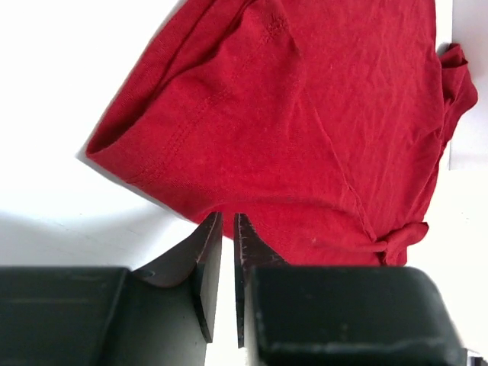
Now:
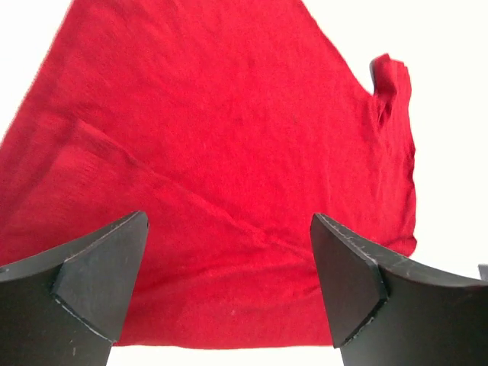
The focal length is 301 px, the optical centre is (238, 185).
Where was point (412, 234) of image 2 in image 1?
hidden
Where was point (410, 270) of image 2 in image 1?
on the gripper
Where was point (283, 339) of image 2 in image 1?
out of view
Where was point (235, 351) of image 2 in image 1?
out of view
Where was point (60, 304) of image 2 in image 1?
on the gripper
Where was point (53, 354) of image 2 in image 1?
on the gripper
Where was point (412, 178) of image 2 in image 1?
hidden
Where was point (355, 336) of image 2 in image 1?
on the gripper
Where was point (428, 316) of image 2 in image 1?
on the gripper
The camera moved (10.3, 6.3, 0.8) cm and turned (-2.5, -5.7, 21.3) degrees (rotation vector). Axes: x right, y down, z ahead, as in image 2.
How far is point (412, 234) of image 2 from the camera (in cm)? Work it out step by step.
Match in image 1: hidden, so can't triangulate
Depth ≈ 60.5 cm
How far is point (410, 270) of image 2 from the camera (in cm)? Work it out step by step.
Match in image 1: it moves with the camera, so can't triangulate
Depth ≈ 7.6 cm
